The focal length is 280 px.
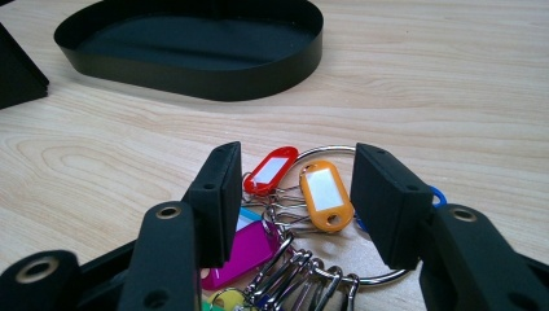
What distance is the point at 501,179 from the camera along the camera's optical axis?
0.164 m

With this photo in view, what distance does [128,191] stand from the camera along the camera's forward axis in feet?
0.601

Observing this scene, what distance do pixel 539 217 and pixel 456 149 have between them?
54mm

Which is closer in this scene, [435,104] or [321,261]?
[321,261]

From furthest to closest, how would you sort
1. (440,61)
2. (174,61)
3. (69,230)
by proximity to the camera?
(174,61), (440,61), (69,230)

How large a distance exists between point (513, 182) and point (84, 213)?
0.258m

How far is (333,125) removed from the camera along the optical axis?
0.679ft

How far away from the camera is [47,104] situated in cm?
26.0

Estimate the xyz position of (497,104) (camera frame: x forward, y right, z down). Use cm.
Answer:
(20.7, 16.6, -3.8)

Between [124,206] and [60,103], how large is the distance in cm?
15.6

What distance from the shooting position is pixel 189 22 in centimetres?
34.9

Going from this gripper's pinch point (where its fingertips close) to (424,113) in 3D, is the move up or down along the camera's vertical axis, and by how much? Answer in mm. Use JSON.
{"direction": "up", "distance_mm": 37}

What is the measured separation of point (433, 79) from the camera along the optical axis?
233mm

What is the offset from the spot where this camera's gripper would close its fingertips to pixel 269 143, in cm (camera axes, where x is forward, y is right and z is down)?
(8.9, -1.2, -1.5)

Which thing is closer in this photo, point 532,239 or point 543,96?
point 532,239

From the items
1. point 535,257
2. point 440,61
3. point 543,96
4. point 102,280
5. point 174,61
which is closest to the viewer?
point 102,280

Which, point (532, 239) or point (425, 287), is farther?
point (532, 239)

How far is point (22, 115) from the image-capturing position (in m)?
0.251

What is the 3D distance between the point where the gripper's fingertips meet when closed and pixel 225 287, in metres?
0.068

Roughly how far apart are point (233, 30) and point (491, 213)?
0.968 feet

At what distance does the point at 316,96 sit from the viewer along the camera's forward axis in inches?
9.10

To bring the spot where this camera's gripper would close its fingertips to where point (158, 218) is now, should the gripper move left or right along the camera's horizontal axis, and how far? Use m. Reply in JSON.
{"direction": "left", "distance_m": 0.036}

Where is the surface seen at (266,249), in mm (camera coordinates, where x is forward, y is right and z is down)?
(133, -4, 44)

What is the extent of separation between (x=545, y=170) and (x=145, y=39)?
383mm

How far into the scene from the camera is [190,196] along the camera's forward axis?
7.3 centimetres

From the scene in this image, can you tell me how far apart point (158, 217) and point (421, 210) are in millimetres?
66

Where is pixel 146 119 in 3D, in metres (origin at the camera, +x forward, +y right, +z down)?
(0.231, -0.105, -0.029)
